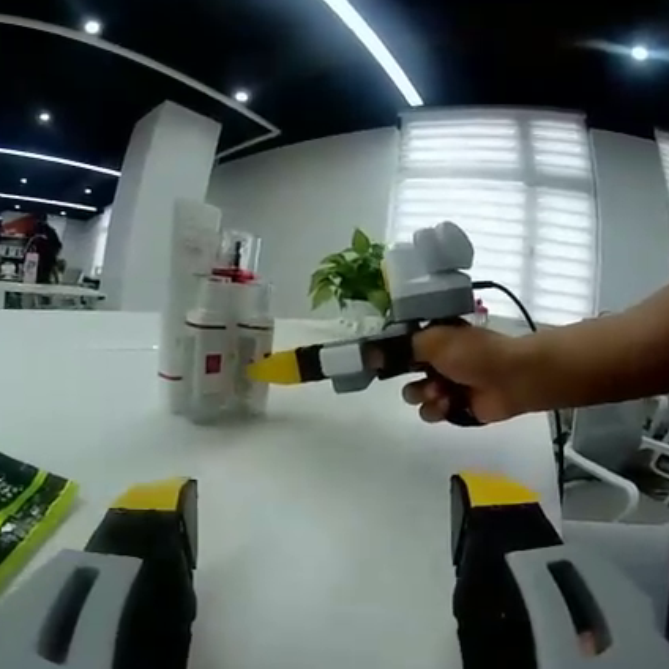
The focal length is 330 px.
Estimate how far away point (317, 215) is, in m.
2.929
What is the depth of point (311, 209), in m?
2.971
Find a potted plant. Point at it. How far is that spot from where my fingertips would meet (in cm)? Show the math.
Where the fingertips would meet: pixel (312, 455), depth ~ 12.4 cm
Potted plant: pixel (347, 278), depth ~ 112.7 cm
Ahead = object depth - fingertip depth = 112.7 - 12.4 = 100.3 cm
Right of the fingertips ~ 10.2 cm
Down from the fingertips ~ -21.4 cm
Total distance = sqrt(ahead**2 + right**2 + down**2) = sqrt(100.3**2 + 10.2**2 + (-21.4)**2) = 103.1 cm
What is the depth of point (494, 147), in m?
2.101
